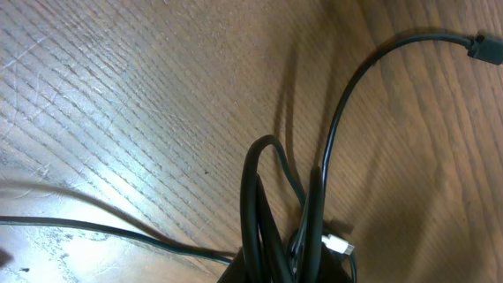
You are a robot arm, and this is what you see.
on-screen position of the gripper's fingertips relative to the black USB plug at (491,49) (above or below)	below
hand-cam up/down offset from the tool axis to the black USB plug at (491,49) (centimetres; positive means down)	-5
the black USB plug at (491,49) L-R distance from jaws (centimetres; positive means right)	15
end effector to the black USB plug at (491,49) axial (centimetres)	15
